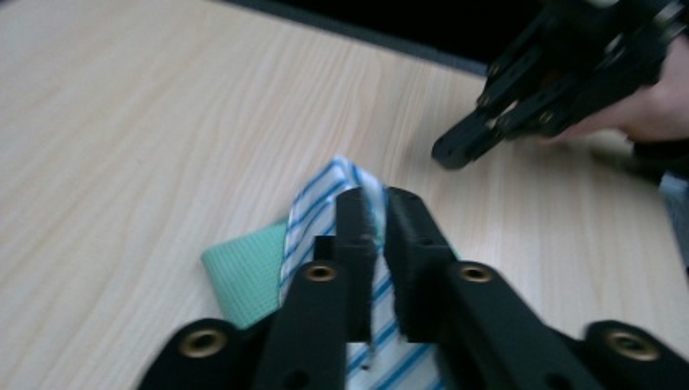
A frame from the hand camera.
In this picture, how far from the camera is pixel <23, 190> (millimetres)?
220 millimetres
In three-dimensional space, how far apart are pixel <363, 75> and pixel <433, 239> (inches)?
10.7 inches
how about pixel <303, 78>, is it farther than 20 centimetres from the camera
yes
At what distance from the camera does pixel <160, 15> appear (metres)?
0.337 metres
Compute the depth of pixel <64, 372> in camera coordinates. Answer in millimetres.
169 millimetres
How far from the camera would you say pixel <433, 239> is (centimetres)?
8.2 centimetres
